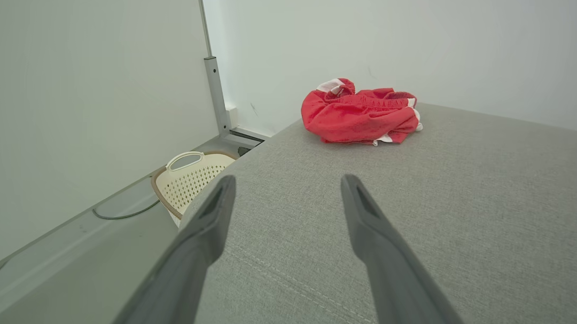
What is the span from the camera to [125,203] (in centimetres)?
79.3

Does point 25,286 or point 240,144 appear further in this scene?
point 240,144

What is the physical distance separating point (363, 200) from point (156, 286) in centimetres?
7.1

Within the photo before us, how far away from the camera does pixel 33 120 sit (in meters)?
0.545

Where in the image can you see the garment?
(362,112)

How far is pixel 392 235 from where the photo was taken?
0.079 meters

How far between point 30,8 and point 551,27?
105.1 cm

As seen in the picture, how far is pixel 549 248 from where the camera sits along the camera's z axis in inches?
8.48

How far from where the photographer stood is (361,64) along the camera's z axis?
0.733 meters

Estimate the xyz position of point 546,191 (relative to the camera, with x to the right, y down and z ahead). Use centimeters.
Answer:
(27.6, 3.1, 26.6)

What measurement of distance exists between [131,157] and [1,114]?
294mm

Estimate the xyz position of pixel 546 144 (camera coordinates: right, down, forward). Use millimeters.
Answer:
(353, -24, 344)

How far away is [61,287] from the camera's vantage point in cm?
56.5

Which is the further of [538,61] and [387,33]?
[387,33]

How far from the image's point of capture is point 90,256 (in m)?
0.646

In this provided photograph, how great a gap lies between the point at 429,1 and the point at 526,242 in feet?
1.930

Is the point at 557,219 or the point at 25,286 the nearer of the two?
the point at 557,219

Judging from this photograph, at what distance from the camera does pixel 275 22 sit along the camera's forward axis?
824mm
